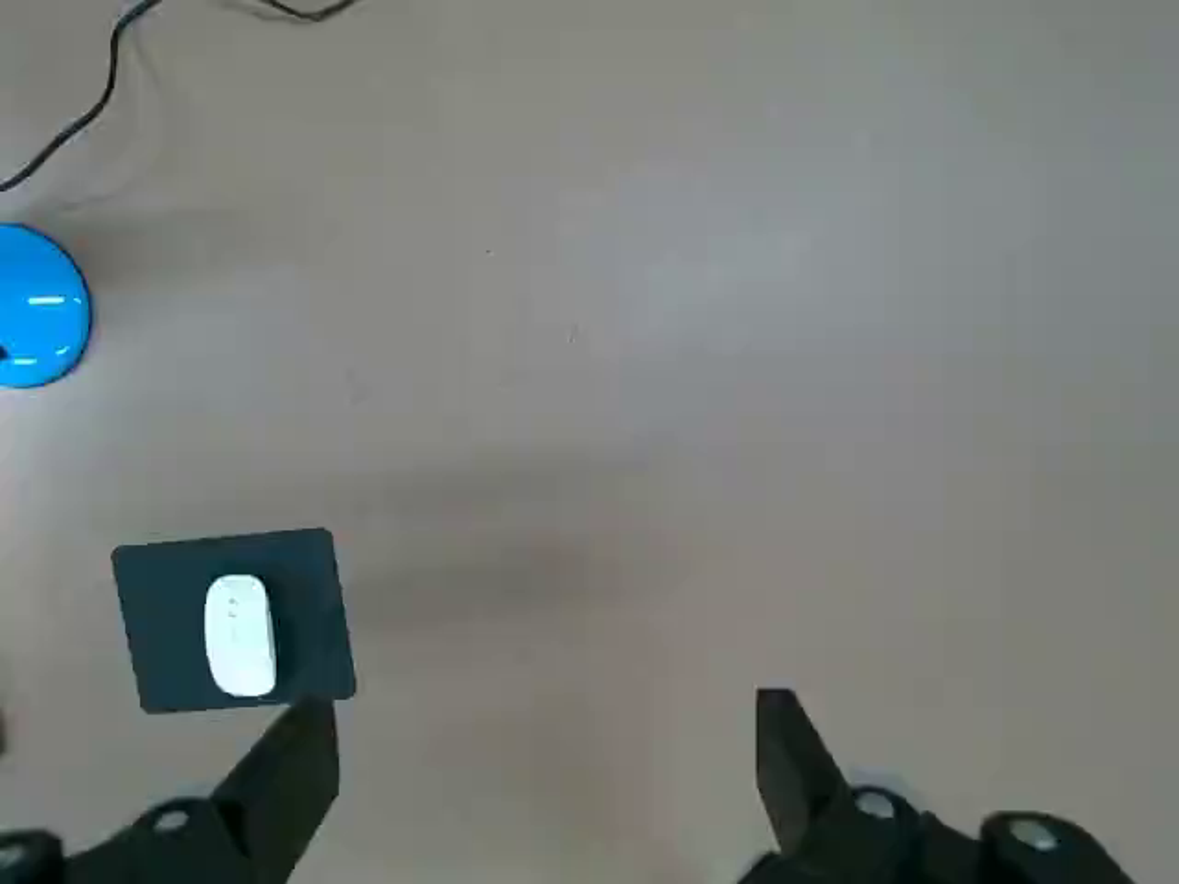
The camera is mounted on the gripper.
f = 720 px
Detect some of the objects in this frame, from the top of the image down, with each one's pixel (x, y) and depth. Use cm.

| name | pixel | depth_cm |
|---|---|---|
| blue round object | [45, 301] | 62.7 |
| black mouse pad | [161, 586] | 66.8 |
| white computer mouse | [238, 616] | 64.1 |

